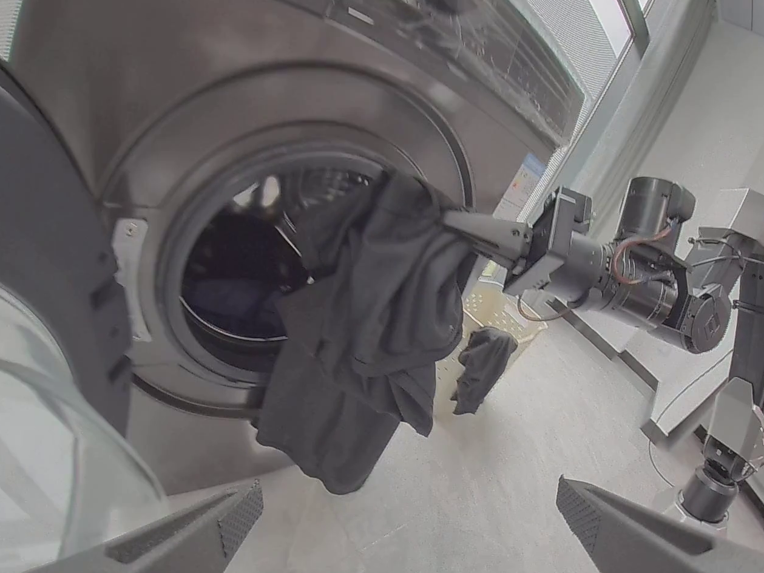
The cloth at (369, 329) is roughly 15.4 cm across.
The z-distance from the camera to the laundry basket is 110.5 cm.
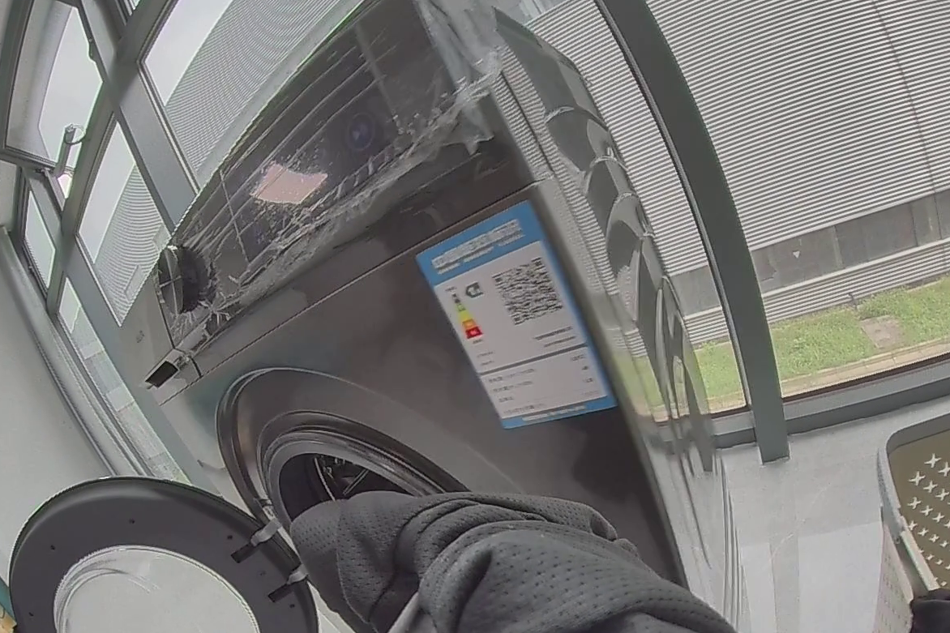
The z-distance from the camera to the printed label is 19.7 cm.
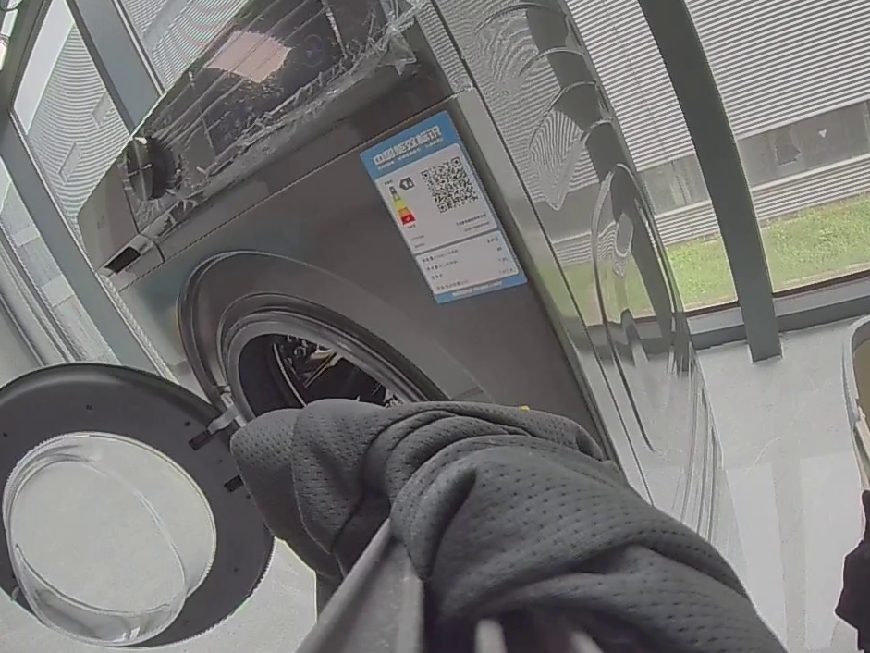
The z-distance from the camera to the cloth at (510, 511) is 7.2 cm.
